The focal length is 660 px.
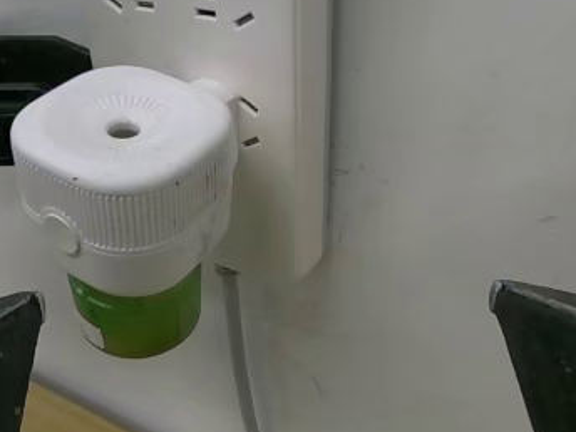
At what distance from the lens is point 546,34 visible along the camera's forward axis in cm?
18.2

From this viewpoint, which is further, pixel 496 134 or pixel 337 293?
pixel 337 293

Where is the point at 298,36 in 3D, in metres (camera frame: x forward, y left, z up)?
(0.180, -0.003, 0.049)

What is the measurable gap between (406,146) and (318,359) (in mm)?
121

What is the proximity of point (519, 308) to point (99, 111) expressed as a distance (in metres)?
0.116

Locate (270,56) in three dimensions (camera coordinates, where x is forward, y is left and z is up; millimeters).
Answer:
(185, 5, 44)

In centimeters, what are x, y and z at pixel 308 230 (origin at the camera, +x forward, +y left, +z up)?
(22.7, -0.7, -0.5)

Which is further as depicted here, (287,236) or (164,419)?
(164,419)

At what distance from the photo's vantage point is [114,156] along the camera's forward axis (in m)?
0.152

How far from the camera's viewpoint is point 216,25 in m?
0.186

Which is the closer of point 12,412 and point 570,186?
point 12,412

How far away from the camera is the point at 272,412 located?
0.346m

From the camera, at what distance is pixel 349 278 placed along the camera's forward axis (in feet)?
0.862

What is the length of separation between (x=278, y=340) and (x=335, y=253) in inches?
2.73

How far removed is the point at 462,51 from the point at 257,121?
0.062 metres

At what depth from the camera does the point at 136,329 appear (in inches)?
7.31

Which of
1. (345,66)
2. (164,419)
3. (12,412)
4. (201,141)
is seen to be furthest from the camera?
(164,419)

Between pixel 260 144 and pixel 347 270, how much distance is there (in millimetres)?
78

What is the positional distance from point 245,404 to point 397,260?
153 mm

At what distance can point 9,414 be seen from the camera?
8.3cm

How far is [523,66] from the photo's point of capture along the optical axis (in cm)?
18.9

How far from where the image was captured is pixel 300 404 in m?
0.328

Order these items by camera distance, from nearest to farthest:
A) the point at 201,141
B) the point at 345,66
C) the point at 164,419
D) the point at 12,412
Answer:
the point at 12,412
the point at 201,141
the point at 345,66
the point at 164,419
